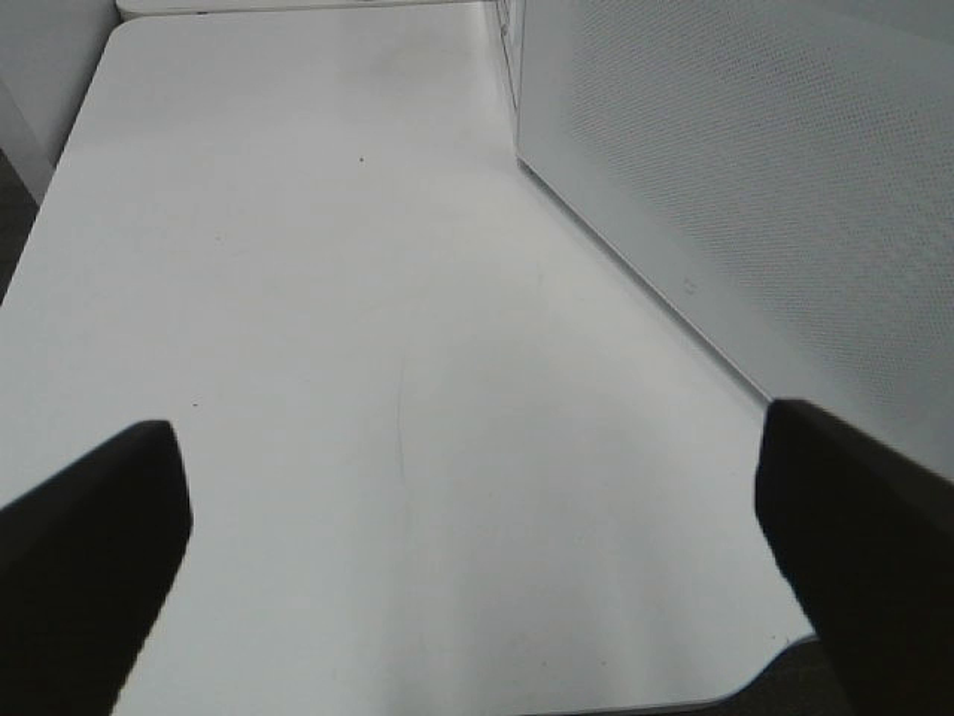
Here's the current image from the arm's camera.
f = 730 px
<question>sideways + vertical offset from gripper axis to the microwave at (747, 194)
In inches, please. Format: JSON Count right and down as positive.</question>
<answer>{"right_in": 5.3, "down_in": -0.2}</answer>
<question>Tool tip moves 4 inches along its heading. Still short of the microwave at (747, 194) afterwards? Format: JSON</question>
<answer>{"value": true}</answer>
